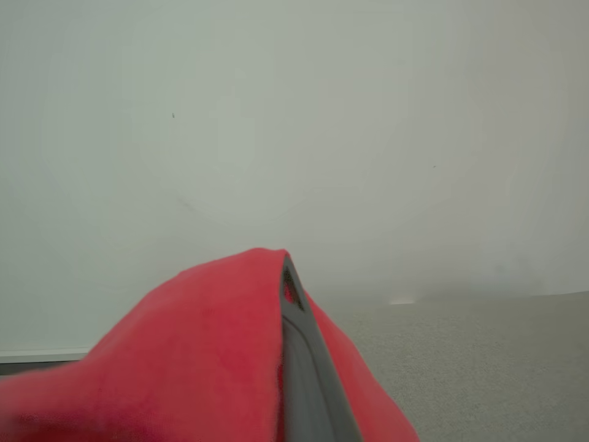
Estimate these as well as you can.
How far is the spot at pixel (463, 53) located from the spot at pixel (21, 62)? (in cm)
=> 72.8 cm
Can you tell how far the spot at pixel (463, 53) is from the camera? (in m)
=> 0.568 m
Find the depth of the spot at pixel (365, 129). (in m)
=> 0.582 m
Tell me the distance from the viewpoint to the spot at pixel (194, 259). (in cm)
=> 59.9 cm
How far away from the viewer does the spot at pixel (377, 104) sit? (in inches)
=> 22.4 in
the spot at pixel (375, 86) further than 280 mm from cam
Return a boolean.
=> true
